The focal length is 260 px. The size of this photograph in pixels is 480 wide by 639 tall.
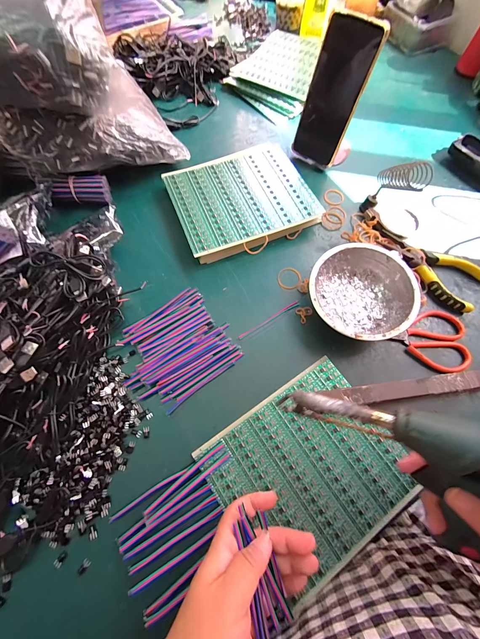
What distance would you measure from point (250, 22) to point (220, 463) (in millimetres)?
928

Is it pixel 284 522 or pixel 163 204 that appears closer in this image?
pixel 284 522

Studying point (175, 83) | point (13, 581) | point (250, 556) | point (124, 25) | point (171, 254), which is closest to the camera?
point (250, 556)

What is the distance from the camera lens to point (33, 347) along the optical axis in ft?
0.937

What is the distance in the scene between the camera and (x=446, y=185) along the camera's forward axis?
0.449 meters

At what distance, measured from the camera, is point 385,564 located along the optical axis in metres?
0.231

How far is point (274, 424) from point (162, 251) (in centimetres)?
28.5

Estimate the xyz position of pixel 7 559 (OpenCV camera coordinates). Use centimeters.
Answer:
(-21.1, 21.8, 23.9)

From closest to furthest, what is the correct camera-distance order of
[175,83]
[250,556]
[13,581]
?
1. [250,556]
2. [13,581]
3. [175,83]

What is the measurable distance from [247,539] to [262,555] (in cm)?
1.7

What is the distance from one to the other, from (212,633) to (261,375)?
0.207 meters

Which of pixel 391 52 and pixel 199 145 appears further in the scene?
pixel 391 52

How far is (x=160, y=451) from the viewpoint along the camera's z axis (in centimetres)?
28.6

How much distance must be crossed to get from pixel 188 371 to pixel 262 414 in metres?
0.100

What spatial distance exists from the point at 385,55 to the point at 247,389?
807 millimetres

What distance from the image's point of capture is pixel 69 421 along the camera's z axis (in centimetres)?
28.5

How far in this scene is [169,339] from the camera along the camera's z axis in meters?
0.332

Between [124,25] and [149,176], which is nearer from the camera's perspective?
[149,176]

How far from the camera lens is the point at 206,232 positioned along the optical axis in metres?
0.369

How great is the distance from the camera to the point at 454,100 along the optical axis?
545 millimetres

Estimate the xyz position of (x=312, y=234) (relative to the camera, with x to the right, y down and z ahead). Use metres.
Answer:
(0.112, -0.131, 0.406)

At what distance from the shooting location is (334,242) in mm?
400

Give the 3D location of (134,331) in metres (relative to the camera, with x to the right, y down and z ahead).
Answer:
(-0.134, 0.015, 0.336)
